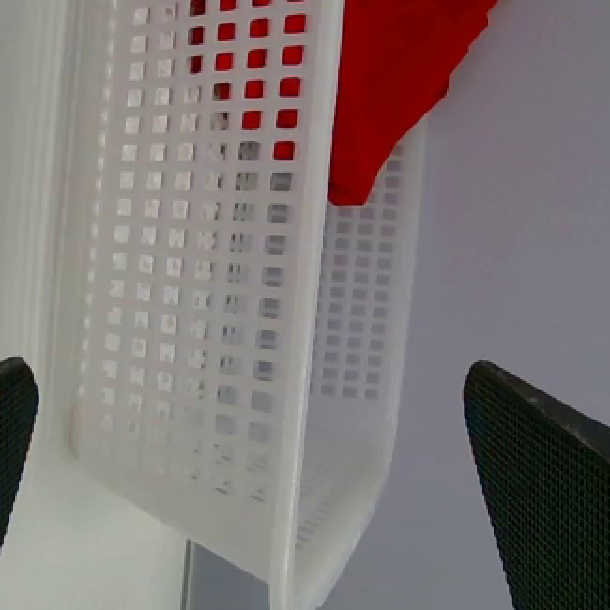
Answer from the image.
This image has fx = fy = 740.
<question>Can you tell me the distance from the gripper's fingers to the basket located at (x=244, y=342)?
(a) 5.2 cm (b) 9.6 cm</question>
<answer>b</answer>
